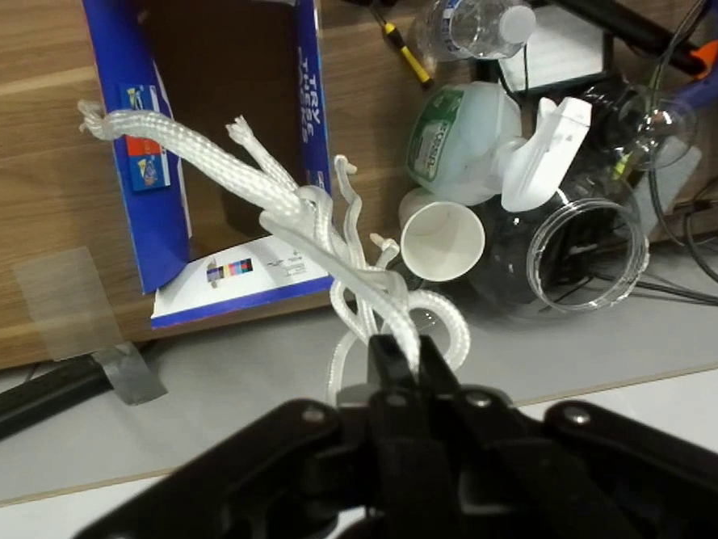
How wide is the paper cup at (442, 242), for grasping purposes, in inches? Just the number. 3.8
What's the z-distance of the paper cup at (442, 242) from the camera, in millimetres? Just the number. 648
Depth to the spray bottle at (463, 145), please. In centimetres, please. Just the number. 56.4
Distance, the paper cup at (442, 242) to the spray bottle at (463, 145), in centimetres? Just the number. 12.0
